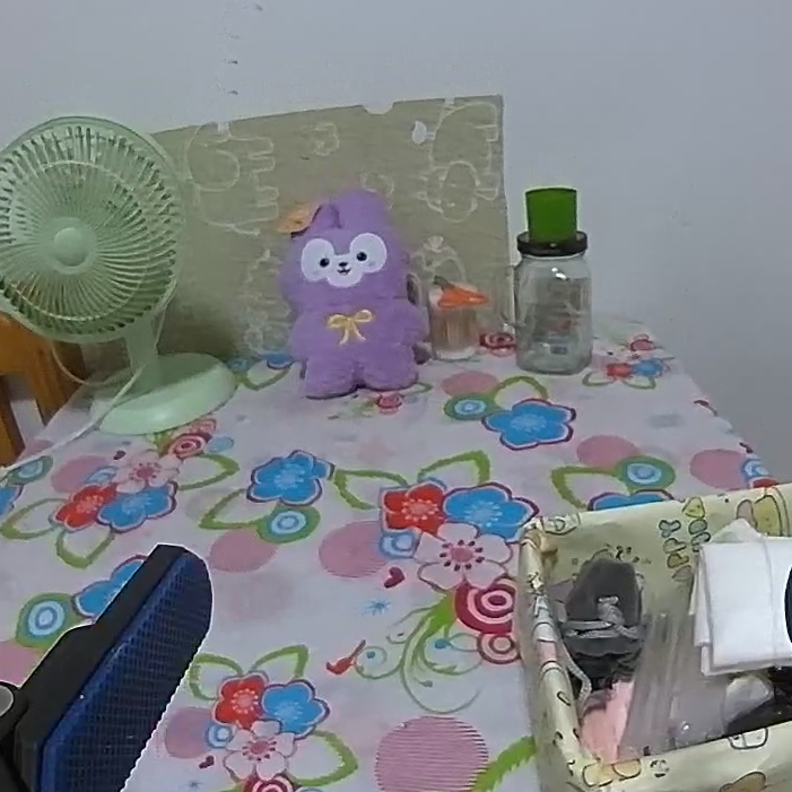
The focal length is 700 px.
In terms of depth, which comes first from the camera: the yellow patterned fabric box or the green lid?
Answer:
That's the yellow patterned fabric box.
Which is closer to the camera if you compare the purple plush toy and the green desk fan?
Answer:
Looks like the green desk fan.
What is the Euclidean distance between the green lid at pixel (548, 205) and the purple plush toy at pixel (360, 328)? Report lengths in cm.
Answer:
It comes to 22.4 cm.
Do you know how wide the purple plush toy is? Report lengths in cm.
Answer:
12.6 cm
